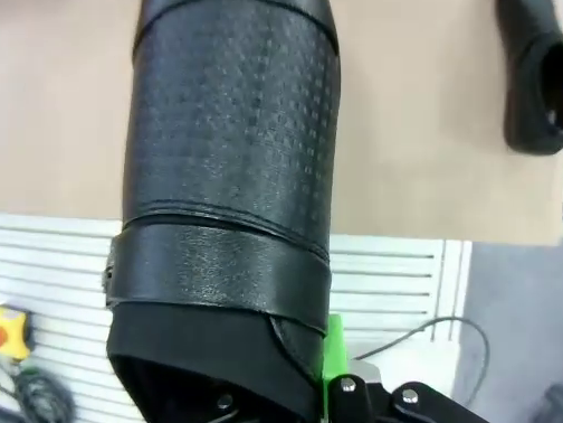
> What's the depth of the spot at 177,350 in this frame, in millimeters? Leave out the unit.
85
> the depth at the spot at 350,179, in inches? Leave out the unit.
17.7
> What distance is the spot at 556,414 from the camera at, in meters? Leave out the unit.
1.280
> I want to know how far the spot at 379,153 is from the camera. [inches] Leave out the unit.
17.6
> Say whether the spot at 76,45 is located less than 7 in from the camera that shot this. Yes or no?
No
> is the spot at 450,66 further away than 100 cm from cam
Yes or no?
No
